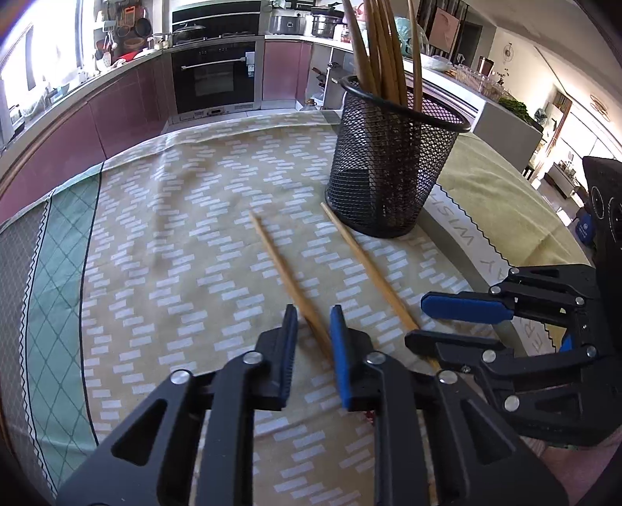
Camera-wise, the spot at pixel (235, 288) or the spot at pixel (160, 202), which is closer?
The spot at pixel (235, 288) is in front.
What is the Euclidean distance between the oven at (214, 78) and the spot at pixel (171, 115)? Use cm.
About 52.5 centimetres.
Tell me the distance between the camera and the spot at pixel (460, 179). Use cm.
24.7 centimetres.
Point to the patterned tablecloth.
(175, 234)
